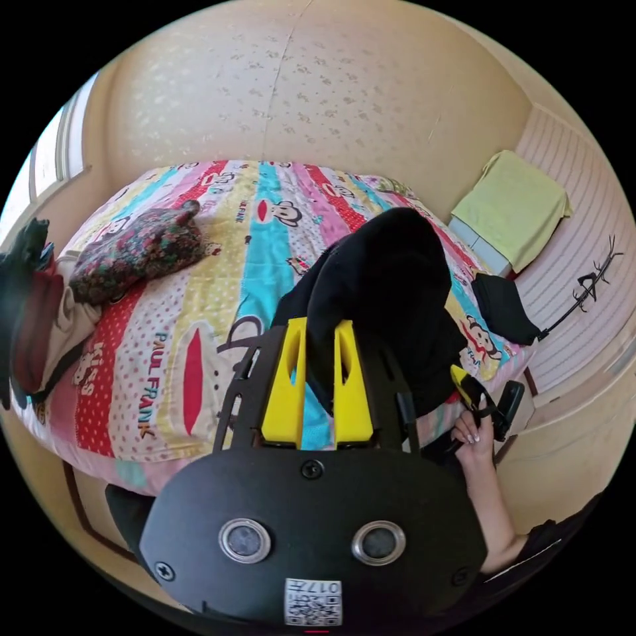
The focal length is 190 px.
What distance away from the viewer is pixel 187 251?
0.336 metres

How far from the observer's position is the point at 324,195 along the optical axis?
825 mm

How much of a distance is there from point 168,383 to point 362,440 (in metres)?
0.300

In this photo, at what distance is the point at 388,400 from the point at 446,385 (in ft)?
1.039

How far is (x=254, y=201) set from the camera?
59.5 centimetres

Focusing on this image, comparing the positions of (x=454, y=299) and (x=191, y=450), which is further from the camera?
(x=454, y=299)

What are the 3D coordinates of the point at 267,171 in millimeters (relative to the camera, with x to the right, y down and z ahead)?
(-330, -967, 916)

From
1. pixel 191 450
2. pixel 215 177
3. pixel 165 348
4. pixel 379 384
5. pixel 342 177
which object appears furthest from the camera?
pixel 342 177

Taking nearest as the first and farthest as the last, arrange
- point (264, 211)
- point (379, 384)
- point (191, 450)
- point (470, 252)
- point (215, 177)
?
1. point (379, 384)
2. point (191, 450)
3. point (264, 211)
4. point (215, 177)
5. point (470, 252)

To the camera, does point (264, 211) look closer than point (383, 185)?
Yes

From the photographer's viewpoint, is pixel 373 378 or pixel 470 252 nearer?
pixel 373 378

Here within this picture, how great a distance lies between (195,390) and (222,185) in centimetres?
90.6

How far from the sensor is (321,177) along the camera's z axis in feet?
3.387

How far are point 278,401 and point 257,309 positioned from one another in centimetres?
28.4

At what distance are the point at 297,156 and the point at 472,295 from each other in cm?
150.2

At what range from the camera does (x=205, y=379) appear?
246 mm

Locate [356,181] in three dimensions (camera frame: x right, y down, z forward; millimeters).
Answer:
(277, -1088, 1164)

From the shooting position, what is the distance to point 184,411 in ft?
0.691

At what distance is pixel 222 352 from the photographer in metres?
0.279

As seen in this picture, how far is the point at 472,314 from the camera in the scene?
54.8cm

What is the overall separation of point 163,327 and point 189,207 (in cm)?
35.3

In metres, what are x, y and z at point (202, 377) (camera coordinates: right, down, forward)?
(-0.180, 0.080, 0.247)

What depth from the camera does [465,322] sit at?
502 mm
